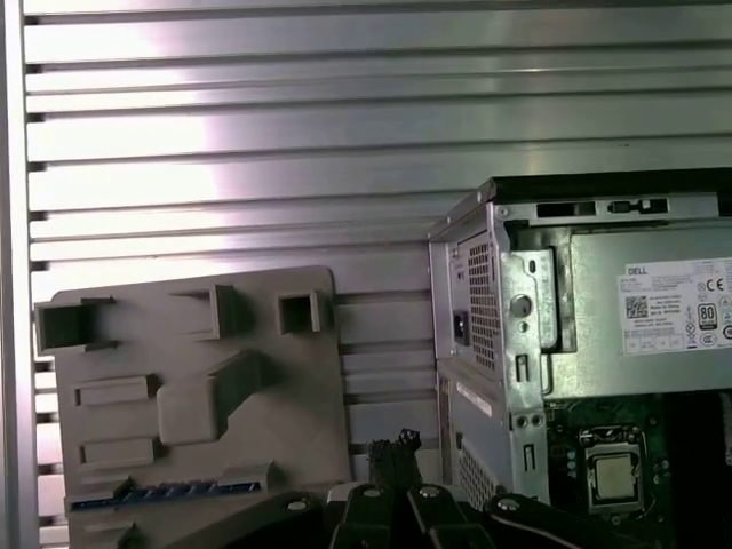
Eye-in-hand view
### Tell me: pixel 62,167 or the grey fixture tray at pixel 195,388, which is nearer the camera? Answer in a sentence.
Of pixel 62,167 and the grey fixture tray at pixel 195,388, the shallower in depth is the grey fixture tray at pixel 195,388.

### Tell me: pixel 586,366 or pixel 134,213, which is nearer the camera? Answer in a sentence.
Of pixel 586,366 and pixel 134,213, the shallower in depth is pixel 586,366.

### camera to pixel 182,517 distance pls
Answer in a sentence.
The depth of pixel 182,517 is 0.34 m.

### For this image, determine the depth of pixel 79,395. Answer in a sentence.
The depth of pixel 79,395 is 0.34 m.

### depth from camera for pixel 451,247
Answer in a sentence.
The distance between the camera and pixel 451,247 comes out to 0.34 m.

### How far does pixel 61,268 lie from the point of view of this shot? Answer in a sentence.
Seen from the camera, pixel 61,268 lies at a depth of 0.36 m.

